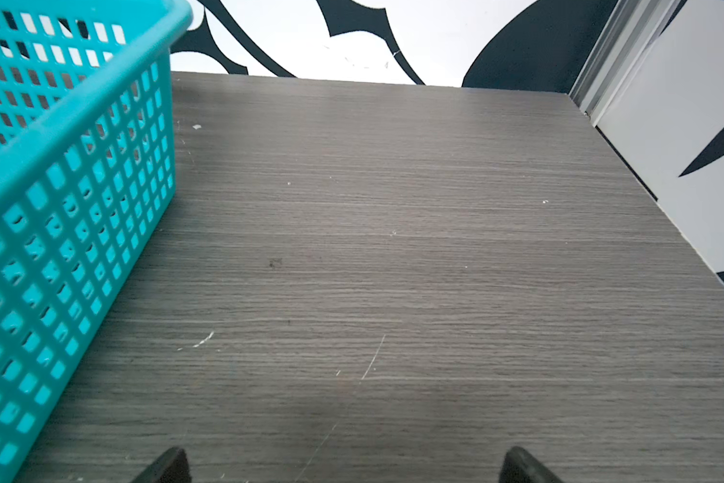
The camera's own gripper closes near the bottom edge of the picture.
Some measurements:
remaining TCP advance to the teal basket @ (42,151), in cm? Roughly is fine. Roughly 4 cm ahead of the tips.
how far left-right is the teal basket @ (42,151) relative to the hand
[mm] Maybe 98 mm left.
